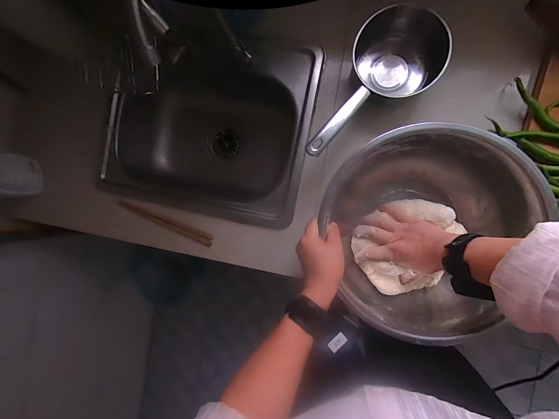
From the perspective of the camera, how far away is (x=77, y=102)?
31.46 inches

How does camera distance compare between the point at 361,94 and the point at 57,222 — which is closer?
the point at 361,94

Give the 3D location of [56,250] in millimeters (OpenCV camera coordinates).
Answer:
(-757, 138, 851)

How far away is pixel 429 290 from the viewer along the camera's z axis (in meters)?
0.47

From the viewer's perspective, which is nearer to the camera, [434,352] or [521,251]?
[521,251]

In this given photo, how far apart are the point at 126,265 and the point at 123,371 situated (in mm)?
462

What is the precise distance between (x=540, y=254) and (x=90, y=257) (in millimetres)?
1236

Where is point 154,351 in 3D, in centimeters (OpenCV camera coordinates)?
(-64.5, 73.3, 129.3)

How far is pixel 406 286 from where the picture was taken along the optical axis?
1.495 feet

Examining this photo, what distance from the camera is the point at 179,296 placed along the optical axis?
1.19 m

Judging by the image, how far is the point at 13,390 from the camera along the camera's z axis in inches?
27.13

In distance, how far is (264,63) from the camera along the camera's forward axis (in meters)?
0.51

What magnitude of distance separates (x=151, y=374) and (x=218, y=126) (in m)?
1.35

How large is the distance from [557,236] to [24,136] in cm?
108.4

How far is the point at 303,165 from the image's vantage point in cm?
51.1

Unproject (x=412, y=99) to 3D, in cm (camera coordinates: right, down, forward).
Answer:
(25.7, -21.3, 48.5)

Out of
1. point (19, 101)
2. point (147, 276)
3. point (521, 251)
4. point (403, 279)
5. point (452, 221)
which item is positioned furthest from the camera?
point (147, 276)

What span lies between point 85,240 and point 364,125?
1.05 metres

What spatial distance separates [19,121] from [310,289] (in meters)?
0.88

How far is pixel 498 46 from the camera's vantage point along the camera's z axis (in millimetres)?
464

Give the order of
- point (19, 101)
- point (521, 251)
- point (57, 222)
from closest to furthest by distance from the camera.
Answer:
1. point (521, 251)
2. point (19, 101)
3. point (57, 222)

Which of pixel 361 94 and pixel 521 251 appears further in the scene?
pixel 361 94

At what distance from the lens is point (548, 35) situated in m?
0.43
